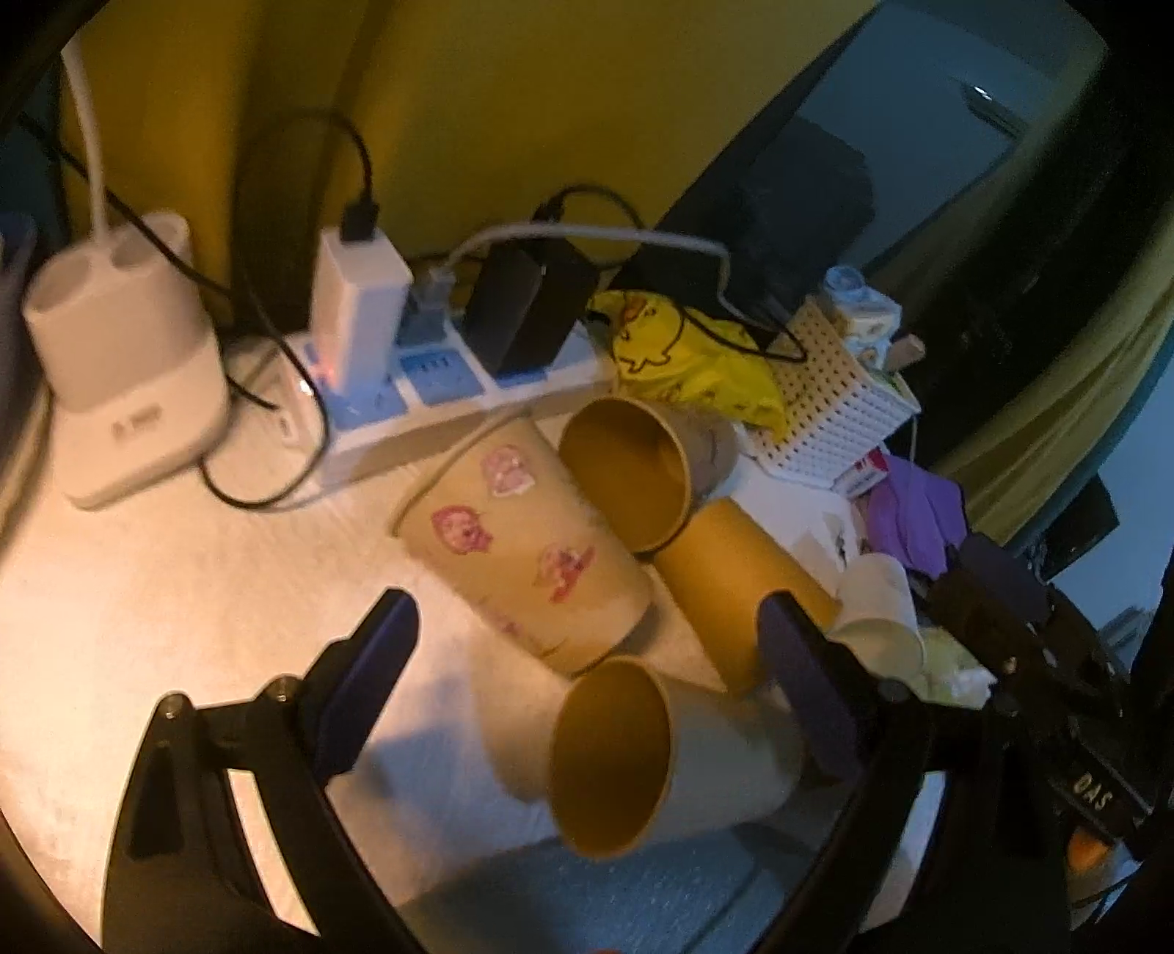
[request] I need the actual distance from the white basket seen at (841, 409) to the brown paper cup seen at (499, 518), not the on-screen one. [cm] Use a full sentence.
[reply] A string stretched from the white basket seen at (841, 409) to the brown paper cup seen at (499, 518) would measure 25.8 centimeters.
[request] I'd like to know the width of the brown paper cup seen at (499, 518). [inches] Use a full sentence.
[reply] The physical width of the brown paper cup seen at (499, 518) comes out to 2.2 inches.
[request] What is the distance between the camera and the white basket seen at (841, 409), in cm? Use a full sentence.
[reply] The camera is separated from the white basket seen at (841, 409) by 28.0 centimeters.
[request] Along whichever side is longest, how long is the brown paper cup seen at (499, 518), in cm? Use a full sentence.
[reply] Physically, the brown paper cup seen at (499, 518) is about 8.5 centimeters in length.
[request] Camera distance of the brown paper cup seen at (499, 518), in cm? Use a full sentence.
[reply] The brown paper cup seen at (499, 518) is at a depth of 14.4 centimeters.
